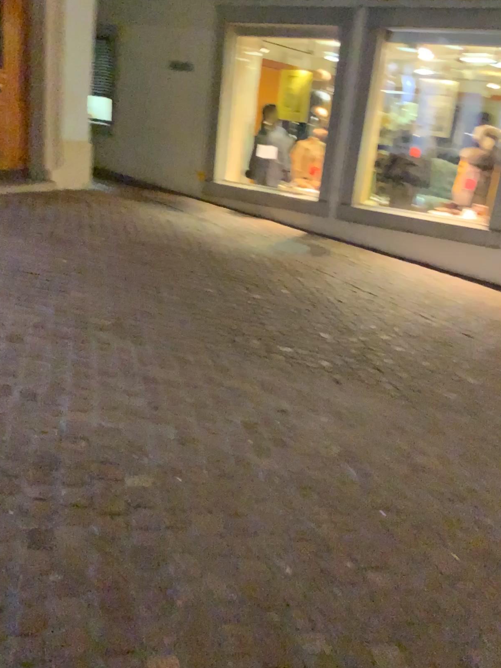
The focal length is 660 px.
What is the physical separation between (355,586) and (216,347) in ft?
6.55

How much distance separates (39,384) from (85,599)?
4.37 ft

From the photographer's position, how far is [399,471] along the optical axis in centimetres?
288

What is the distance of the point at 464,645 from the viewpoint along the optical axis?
75.6 inches

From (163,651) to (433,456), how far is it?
6.08 ft

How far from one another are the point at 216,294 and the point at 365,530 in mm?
2805

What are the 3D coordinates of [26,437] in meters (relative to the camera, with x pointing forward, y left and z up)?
(2.43, 0.83, -0.38)

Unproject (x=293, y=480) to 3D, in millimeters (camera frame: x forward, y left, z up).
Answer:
(2598, -172, -582)

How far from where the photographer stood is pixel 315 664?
1.71 meters

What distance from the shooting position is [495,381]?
4.52 meters

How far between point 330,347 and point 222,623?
2.72m

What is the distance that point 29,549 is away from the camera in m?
1.86

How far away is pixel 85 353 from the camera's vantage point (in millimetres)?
3327

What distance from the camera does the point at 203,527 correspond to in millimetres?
2168

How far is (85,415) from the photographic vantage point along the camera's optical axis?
2708mm

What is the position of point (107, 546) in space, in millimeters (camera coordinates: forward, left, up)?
(1956, 429, -636)

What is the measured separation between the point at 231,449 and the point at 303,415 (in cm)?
59

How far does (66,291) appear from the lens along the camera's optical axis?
13.8 ft
